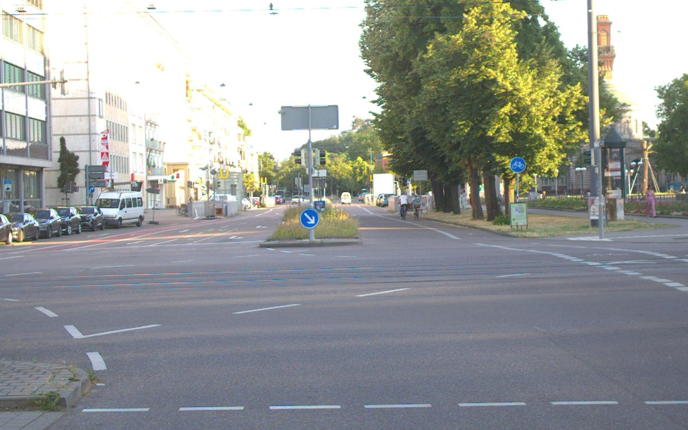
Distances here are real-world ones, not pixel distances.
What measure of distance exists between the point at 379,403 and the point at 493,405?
88 cm

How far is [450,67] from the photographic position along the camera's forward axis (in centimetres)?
6202

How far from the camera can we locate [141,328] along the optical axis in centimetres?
1610

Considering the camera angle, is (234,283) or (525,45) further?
(525,45)

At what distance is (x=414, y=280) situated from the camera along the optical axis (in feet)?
75.6

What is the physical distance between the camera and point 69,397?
9.93 m

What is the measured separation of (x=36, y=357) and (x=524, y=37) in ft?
155

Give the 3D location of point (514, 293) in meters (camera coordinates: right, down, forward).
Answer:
(2.55, 1.16, 19.89)

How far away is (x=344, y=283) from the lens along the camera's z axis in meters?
22.8

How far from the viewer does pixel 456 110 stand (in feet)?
210

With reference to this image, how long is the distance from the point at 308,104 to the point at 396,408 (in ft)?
120

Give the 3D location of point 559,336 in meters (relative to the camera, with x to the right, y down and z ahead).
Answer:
(2.39, 1.34, 14.82)

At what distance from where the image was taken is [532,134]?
2327 inches

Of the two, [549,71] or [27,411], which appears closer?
[27,411]

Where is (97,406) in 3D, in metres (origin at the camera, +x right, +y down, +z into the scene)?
(-1.87, 1.45, 10.14)

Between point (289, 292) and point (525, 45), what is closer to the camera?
point (289, 292)

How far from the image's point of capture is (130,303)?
756 inches

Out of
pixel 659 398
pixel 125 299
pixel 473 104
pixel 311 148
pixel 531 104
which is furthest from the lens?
pixel 473 104

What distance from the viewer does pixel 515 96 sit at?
56934mm

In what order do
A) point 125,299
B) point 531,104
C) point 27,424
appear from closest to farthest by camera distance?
point 27,424 < point 125,299 < point 531,104

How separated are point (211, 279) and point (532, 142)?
3541cm

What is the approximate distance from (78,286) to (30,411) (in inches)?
549

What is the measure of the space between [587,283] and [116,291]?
7.75m
